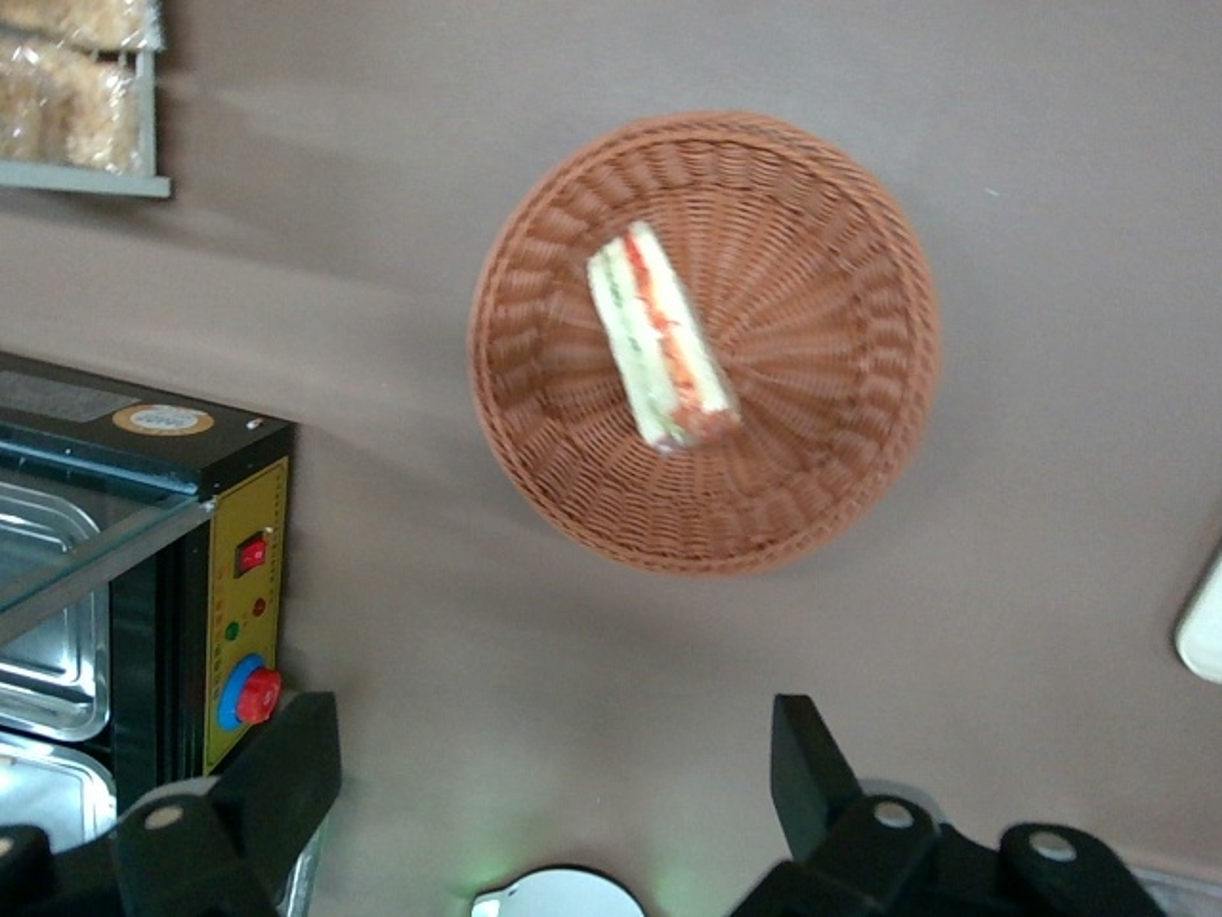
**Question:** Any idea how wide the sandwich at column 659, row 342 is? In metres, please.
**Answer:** about 0.052 m

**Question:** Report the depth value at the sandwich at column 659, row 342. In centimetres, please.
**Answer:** about 42.4 cm

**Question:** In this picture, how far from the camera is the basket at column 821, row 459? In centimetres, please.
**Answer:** about 51.2 cm

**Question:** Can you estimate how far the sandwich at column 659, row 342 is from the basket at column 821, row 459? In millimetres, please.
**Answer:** about 160 mm

